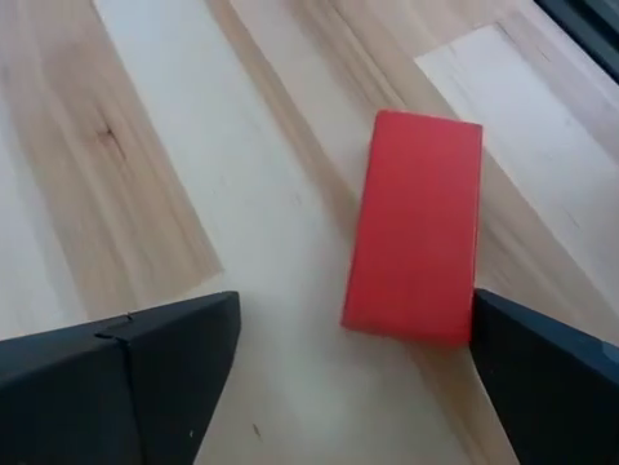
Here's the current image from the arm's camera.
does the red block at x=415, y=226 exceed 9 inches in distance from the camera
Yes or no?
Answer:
No
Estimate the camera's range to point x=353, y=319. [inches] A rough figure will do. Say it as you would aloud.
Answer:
Four inches
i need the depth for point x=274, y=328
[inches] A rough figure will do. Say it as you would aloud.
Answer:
Four inches
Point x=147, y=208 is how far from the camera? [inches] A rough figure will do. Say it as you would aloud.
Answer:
Five inches
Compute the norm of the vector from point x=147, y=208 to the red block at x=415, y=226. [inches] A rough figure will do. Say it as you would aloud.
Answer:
Three inches
